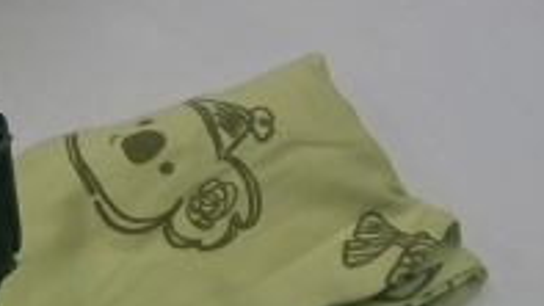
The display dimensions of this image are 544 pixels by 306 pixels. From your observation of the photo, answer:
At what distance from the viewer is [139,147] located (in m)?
0.22

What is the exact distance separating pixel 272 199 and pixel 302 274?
29 mm

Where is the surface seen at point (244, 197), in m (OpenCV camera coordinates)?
(-0.010, 0.016, 0.228)

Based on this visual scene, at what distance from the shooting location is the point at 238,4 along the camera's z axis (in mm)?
373

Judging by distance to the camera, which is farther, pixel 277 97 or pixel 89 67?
pixel 89 67

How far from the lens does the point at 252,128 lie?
0.23 meters

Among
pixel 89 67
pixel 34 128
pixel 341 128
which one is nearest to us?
pixel 341 128

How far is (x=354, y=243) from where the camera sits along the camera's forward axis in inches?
9.30

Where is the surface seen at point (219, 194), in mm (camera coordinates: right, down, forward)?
(-20, 15, 225)

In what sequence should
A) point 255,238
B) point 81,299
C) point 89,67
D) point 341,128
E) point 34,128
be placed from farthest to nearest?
point 89,67, point 34,128, point 341,128, point 255,238, point 81,299

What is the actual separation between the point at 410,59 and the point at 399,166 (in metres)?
0.09

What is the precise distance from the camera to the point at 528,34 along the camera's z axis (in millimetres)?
381

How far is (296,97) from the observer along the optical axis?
24.9cm

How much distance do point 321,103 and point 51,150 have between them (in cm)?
11.0

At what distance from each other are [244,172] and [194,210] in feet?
0.08

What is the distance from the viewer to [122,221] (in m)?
0.22

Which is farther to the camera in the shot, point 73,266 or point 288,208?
point 288,208

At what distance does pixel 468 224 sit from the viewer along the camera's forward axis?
26.8 cm

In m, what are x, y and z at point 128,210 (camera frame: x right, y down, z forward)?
(-0.051, 0.020, 0.217)

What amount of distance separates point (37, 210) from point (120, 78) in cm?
11.3

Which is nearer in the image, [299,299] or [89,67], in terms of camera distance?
[299,299]

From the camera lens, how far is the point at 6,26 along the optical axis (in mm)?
339

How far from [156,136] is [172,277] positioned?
51 mm
